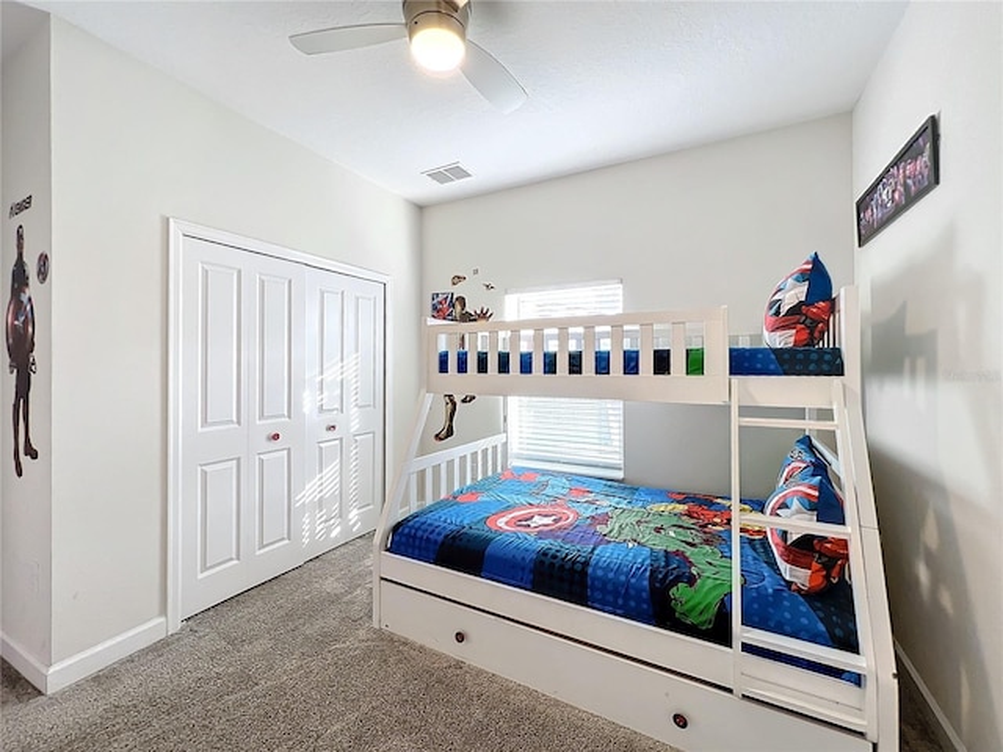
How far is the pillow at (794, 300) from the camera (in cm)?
168.5
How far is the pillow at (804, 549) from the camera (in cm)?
147.3
